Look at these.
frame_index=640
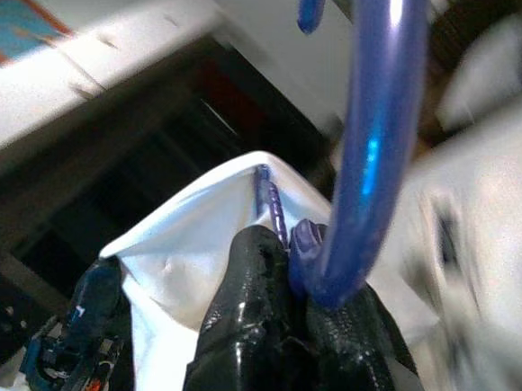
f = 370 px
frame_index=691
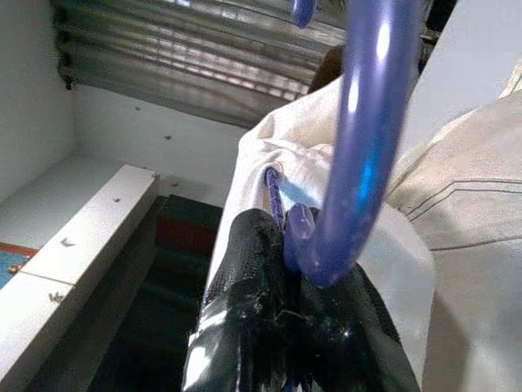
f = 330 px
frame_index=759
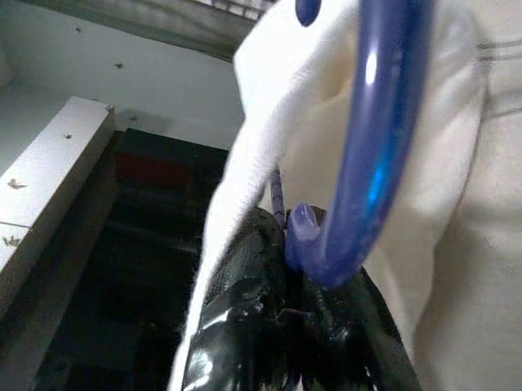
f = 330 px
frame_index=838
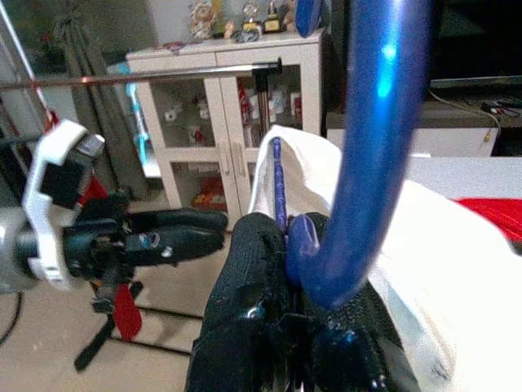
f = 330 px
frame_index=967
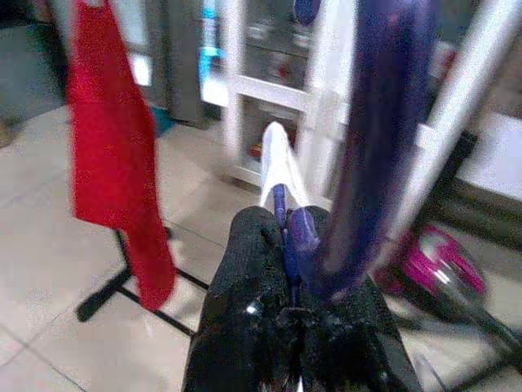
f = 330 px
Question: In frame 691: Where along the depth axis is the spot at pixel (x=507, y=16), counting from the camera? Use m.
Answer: about 0.312m

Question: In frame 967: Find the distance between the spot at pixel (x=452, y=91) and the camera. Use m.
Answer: about 0.729m

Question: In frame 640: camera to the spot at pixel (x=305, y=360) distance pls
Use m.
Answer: about 0.062m

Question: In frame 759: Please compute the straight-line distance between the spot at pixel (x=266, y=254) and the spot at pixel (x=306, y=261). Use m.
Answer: about 0.010m

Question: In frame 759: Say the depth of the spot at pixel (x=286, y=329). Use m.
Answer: about 0.062m

